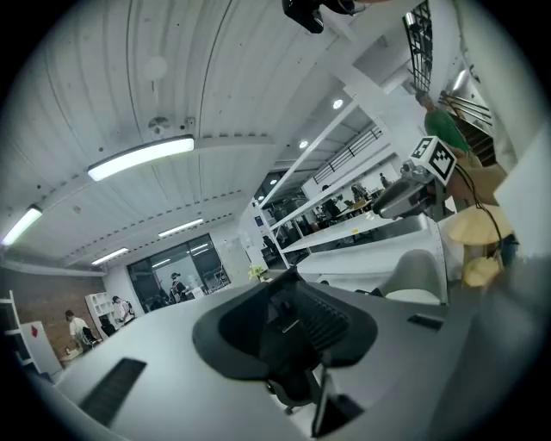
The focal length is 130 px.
[INFO] pixel 265,263 depth (from camera): 4.92 m.
[INFO] pixel 364,263 camera distance: 1.21 m.
[INFO] pixel 227,177 depth (from camera): 2.76 m.
[INFO] lens-to-pixel 204,122 distance: 1.30 m.
[INFO] pixel 354,133/pixel 159,201 farther from lens: Pixel 159,201.
